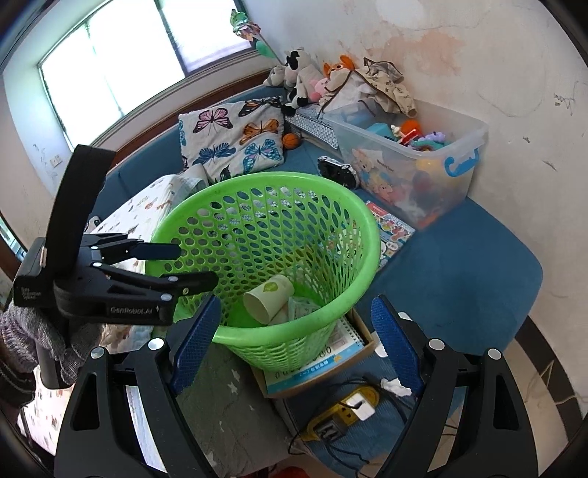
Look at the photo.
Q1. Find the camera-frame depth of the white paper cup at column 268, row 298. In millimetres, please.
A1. 384 millimetres

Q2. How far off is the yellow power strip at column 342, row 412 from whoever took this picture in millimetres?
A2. 305 millimetres

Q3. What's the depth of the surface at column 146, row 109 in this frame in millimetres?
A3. 1383 millimetres

